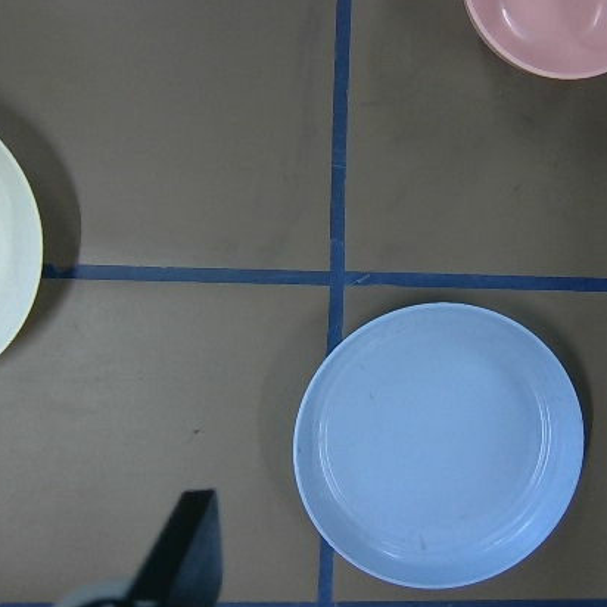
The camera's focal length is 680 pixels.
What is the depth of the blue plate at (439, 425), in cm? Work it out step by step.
Physical size ≈ 20.2 cm
Opposite edges: (295, 445), (582, 445)
Size in pixels = 582 - 295 = 287 px
Distance = focal length * physical size / size in pixels = 680 * 20.2 / 287 = 47.9 cm
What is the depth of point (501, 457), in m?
0.495
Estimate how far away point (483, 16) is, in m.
0.446
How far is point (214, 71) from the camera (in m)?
0.462
